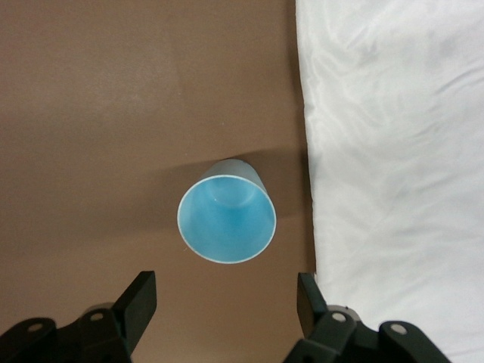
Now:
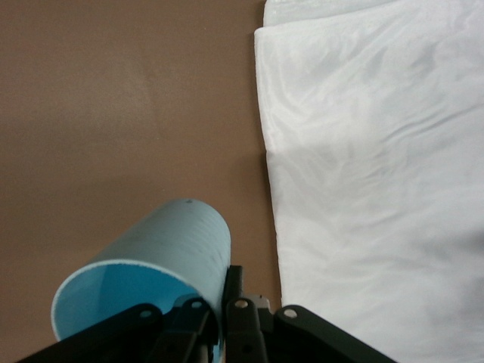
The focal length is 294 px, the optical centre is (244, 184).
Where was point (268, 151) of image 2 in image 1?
[306, 105]
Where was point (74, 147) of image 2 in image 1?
[83, 104]
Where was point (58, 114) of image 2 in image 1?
[64, 65]
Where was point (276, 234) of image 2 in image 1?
[312, 201]
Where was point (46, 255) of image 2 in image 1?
[54, 230]
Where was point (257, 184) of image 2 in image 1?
[292, 145]
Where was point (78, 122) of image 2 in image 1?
[87, 74]
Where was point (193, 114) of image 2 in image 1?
[220, 63]
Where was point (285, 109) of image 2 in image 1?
[328, 54]
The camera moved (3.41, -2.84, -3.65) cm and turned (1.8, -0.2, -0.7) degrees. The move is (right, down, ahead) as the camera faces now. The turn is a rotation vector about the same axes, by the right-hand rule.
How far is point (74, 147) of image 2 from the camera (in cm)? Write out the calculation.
Match in image 1: (83, 104)
Lens distortion: small
With the camera's turn undone = (83, 104) rotated by (-1.8, 0.2, 0.7) degrees = (87, 112)
Disparity in y = 112 - 147 = -35 px
Pixels from centre = 112 - 184 = -72 px
Depth = (focal length * move down - pixels from centre * move ahead) / disparity = (294 * (-2.84) - (-72) * (-3.65)) / (-35) = (-834.96 - 262.8) / (-35) = -1097.76 / (-35) = 31.4 cm
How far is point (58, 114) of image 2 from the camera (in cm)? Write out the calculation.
Match in image 1: (64, 65)
Lens distortion: small
With the camera's turn undone = (64, 65) rotated by (-1.8, 0.2, 0.7) degrees = (69, 74)
Disparity in y = 74 - 114 = -40 px
Pixels from centre = 74 - 184 = -110 px
Depth = (focal length * move down - pixels from centre * move ahead) / disparity = (294 * (-2.84) - (-110) * (-3.65)) / (-40) = (-834.96 - 401.5) / (-40) = -1236.46 / (-40) = 30.9 cm
